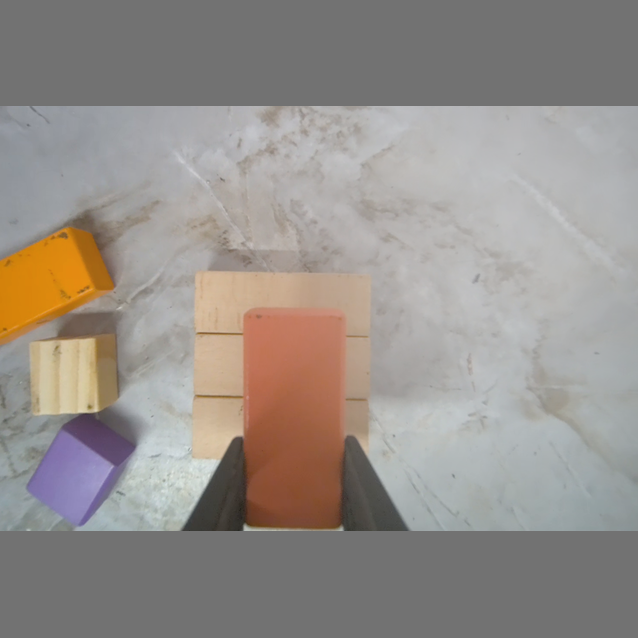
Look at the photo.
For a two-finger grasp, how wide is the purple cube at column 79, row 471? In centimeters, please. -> ~3.1 cm
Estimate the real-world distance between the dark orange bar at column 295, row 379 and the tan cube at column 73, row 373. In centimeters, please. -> ~10.3 cm
